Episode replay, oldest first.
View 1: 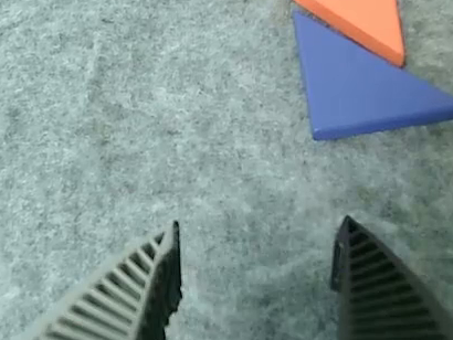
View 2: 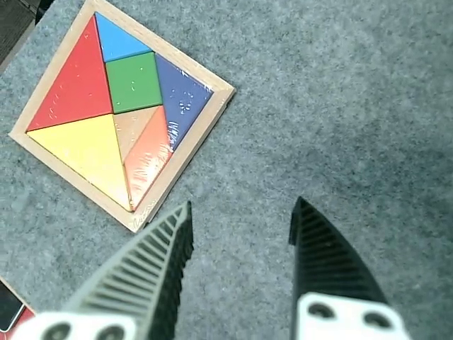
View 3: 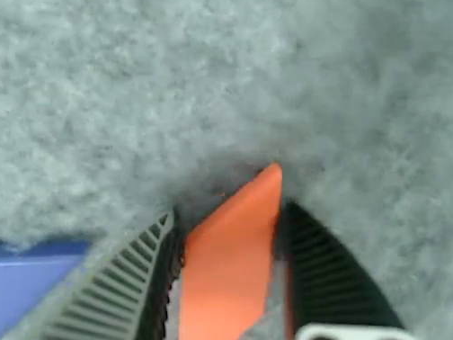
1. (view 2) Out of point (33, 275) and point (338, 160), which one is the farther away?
point (33, 275)
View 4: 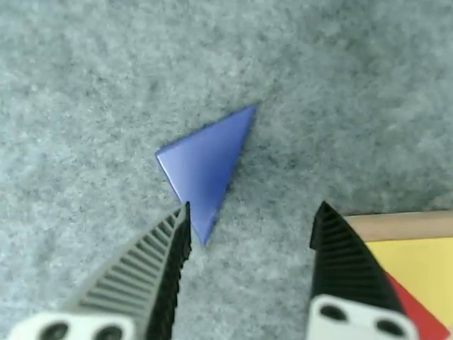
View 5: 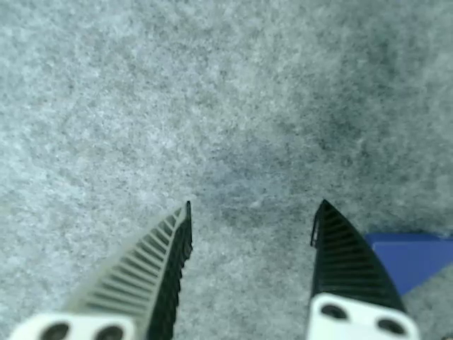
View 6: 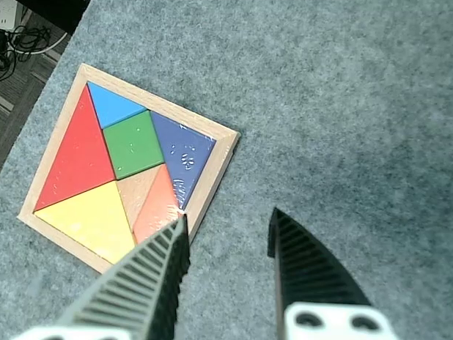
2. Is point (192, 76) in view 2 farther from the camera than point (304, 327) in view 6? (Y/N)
Y
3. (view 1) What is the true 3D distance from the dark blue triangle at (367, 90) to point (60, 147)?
111 millimeters
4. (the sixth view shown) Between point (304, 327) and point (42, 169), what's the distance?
211 millimeters
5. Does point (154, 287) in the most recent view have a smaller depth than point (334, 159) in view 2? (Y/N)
Y
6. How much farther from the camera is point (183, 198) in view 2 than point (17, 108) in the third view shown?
124 millimeters
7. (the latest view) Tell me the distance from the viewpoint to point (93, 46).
219 millimeters
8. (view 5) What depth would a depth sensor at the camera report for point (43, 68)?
115 millimeters
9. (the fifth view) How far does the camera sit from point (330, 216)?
109 millimeters
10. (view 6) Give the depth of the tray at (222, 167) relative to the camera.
196 millimeters
